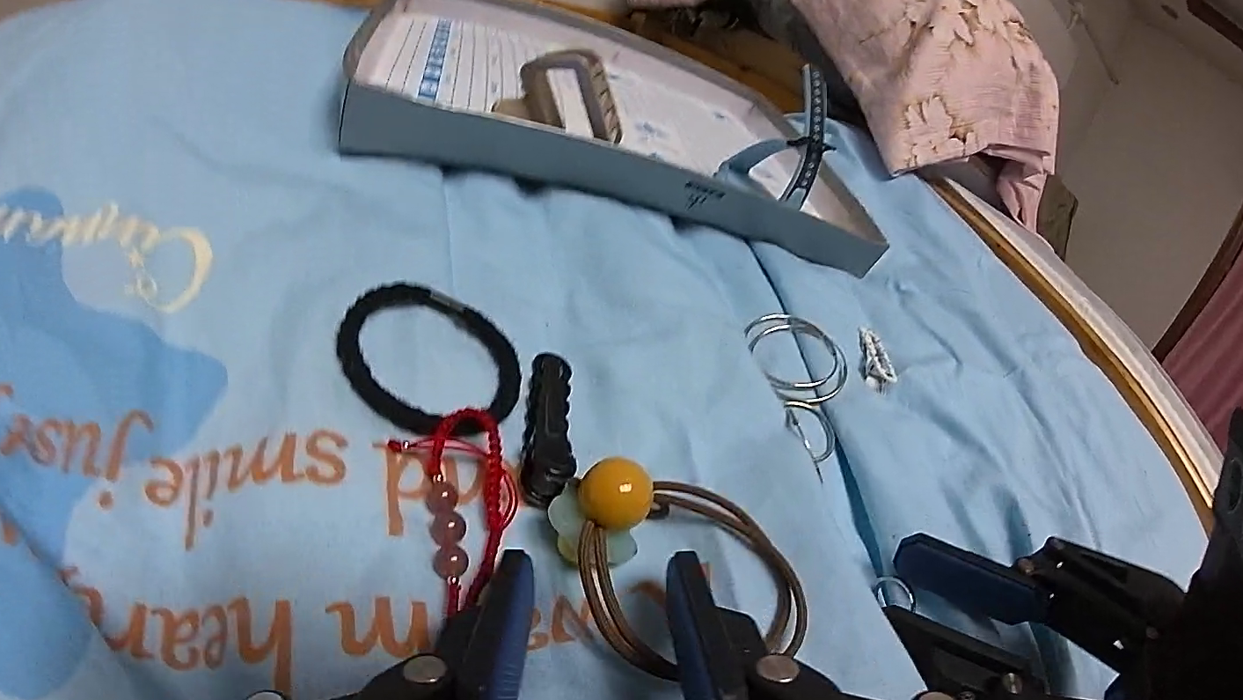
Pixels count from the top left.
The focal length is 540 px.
Input: If you faced the camera, which of your ears, right or left, would be nearer to the pink floral cloth @ (899, 20)?
Output: left
Input: Suppose a robot must pull the pink floral cloth @ (899, 20), not push it, so it lines up with the image centre. Which side of the pink floral cloth @ (899, 20) should the gripper hold, left or right?
Output: left
